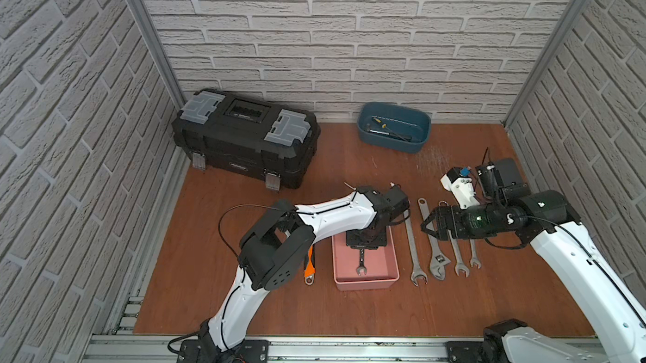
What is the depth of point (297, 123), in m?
0.981
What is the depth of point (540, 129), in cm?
108.6
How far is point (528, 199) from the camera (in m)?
0.520
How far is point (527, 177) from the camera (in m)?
1.150
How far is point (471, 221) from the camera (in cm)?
63.7
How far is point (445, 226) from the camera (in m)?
0.659
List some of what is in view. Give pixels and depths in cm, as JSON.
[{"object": "teal plastic bin", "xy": [399, 126], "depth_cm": 121.4}, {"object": "black plastic toolbox", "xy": [290, 138], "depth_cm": 93.8}, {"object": "screwdriver in teal bin", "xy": [385, 126], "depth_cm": 120.3}]
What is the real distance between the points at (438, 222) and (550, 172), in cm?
59.9
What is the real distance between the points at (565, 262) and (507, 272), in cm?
47.0
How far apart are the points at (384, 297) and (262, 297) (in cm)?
37.6
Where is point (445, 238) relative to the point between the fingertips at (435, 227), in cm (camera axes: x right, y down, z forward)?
-0.9, 0.3, -9.2
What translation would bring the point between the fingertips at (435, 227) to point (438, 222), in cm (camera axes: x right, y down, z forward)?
-2.1, -3.0, -9.0
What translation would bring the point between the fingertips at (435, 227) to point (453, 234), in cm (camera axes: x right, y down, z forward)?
0.1, -1.0, -10.8
